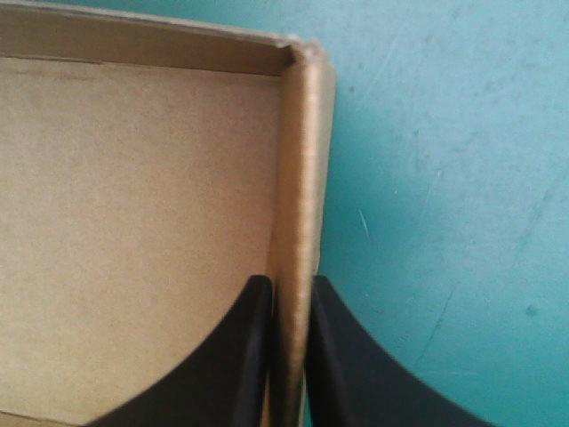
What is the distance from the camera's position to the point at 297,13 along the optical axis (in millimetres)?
171

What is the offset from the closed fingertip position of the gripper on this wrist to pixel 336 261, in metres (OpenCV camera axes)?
(0.021, -0.003, 0.064)

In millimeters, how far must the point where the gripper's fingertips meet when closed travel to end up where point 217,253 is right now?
63

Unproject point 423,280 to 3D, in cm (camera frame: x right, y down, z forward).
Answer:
(5.8, 3.6, 18.2)

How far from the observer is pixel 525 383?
0.604ft

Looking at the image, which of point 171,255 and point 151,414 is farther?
point 171,255

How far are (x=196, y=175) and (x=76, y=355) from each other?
103mm

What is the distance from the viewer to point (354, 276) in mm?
186

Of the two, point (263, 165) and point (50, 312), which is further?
point (50, 312)

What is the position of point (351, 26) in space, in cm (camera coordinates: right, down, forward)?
(2.6, -6.4, 16.9)

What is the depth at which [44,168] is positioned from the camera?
0.583 feet

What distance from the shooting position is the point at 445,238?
0.18 meters

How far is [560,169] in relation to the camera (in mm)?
167

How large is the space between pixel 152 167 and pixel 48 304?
0.264 ft

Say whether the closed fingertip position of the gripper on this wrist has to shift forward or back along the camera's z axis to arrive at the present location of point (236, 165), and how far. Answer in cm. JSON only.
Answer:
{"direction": "forward", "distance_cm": 4.6}

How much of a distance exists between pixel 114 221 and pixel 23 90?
0.06 meters

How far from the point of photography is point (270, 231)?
0.17 metres

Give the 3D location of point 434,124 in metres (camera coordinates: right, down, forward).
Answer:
(0.058, -0.026, 0.171)

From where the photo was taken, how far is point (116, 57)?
0.509 feet

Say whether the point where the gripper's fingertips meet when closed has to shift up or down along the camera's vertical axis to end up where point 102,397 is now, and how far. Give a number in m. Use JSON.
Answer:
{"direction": "down", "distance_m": 0.061}

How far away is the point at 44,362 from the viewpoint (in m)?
0.20

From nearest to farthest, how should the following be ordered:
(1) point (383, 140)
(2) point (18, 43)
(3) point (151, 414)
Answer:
(3) point (151, 414)
(2) point (18, 43)
(1) point (383, 140)

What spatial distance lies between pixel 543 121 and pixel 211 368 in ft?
0.50

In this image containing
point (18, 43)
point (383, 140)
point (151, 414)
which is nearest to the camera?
point (151, 414)

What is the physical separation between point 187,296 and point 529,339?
14.1 centimetres

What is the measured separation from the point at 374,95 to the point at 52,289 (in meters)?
0.16

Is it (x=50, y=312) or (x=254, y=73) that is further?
(x=50, y=312)
